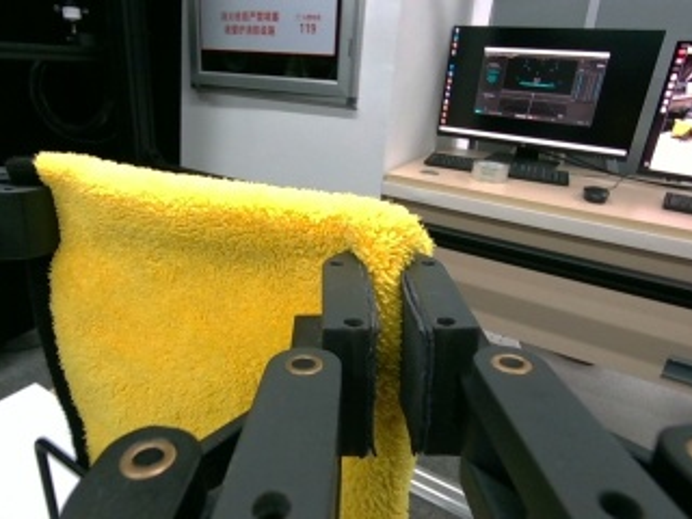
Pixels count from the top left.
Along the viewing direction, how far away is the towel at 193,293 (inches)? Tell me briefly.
The camera is separated from the towel at 193,293 by 5.7 in.

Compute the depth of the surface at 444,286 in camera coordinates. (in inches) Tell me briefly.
The surface at 444,286 appears at a camera distance of 3.5 in.

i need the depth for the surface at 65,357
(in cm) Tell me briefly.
The distance between the lens and the surface at 65,357 is 17.2 cm.

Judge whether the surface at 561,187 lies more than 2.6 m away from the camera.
Nope

